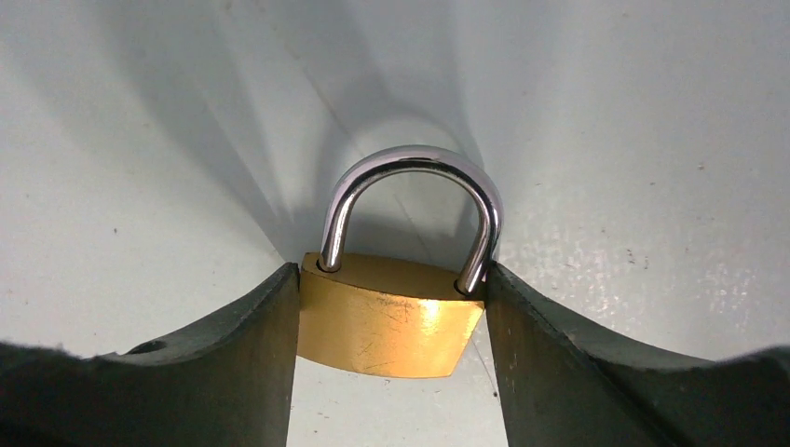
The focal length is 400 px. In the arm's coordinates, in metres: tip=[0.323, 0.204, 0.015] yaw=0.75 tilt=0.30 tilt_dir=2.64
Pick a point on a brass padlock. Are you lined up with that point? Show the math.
Brass padlock: pixel (390, 314)
Where the gripper would land: (396, 271)
Offset right in the image ~ 0.000 m
Offset up in the image ~ -0.003 m
Image right, in the arm's axes = (cos(yaw), sin(yaw)) = (cos(0.75), sin(0.75)) = (0.732, 0.682)
Image up, in the arm's axes = (-sin(yaw), cos(yaw)) = (-0.682, 0.732)
Move = offset right * image right + offset up * image up = 0.000 * (0.732, 0.682) + (-0.003) * (-0.682, 0.732) = (0.002, -0.002) m
Goal = tip + move = (0.323, 0.204) + (0.002, -0.002) = (0.325, 0.202) m
Distance to move = sqrt(0.002**2 + (-0.002)**2) = 0.003 m
Lined up (within 0.02 m)? 0.003 < 0.02, so yes
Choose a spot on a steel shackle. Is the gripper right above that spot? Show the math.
Steel shackle: pixel (404, 158)
Where the gripper would land: (396, 271)
Offset right in the image ~ 0.003 m
Offset up in the image ~ 0.048 m
Image right, in the arm's axes = (cos(yaw), sin(yaw)) = (cos(0.75), sin(0.75)) = (0.732, 0.682)
Image up, in the arm's axes = (-sin(yaw), cos(yaw)) = (-0.682, 0.732)
Move = offset right * image right + offset up * image up = 0.003 * (0.732, 0.682) + 0.048 * (-0.682, 0.732) = (-0.031, 0.037) m
Goal = tip + move = (0.323, 0.204) + (-0.031, 0.037) = (0.292, 0.241) m
Distance to move = sqrt((-0.031)**2 + 0.037**2) = 0.048 m
Lined up (within 0.02 m)? 0.048 >= 0.02, so no
